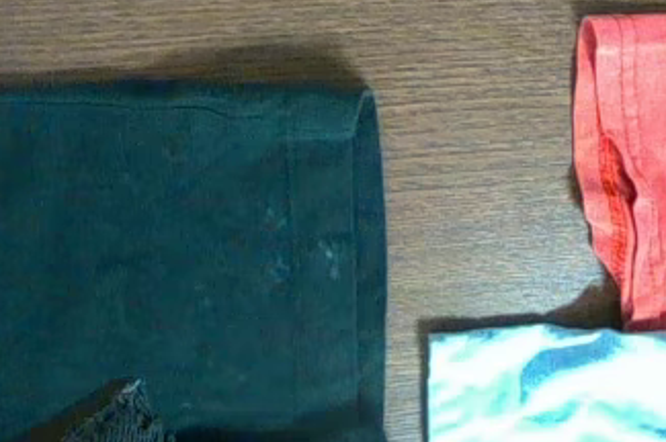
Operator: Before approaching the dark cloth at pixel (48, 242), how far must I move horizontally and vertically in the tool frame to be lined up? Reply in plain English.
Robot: It's 13.3 centimetres to the left and 5.0 centimetres down.
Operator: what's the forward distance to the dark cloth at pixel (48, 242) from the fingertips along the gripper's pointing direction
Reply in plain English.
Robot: Estimated 13.2 centimetres.
